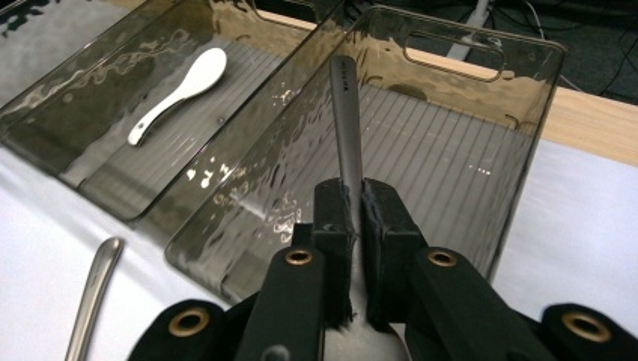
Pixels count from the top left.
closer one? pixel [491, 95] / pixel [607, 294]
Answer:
Pixel [607, 294] is nearer the lens.
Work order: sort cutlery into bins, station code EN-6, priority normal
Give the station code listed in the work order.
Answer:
EN-6
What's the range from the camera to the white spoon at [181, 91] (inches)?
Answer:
About 13.4 in from the camera.
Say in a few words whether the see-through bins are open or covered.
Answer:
Open, with no lids
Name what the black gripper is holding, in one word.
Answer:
Utensil
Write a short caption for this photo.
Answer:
Robot gripper above two see-through bins
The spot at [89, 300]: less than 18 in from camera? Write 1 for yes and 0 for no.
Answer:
1
